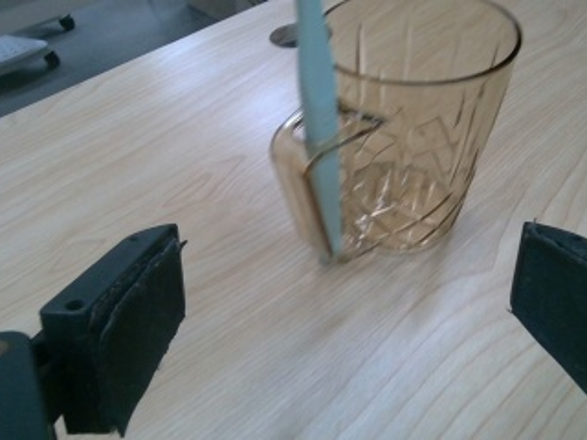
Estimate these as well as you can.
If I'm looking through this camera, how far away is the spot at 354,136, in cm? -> Its depth is about 14.3 cm.
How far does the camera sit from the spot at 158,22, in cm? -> 187.6 cm, roughly.
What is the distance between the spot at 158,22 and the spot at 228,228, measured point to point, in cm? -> ~198.3 cm
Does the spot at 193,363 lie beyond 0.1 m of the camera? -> Yes
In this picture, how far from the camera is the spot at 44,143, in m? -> Around 0.301 m.
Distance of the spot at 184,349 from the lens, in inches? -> 7.2 in or so.
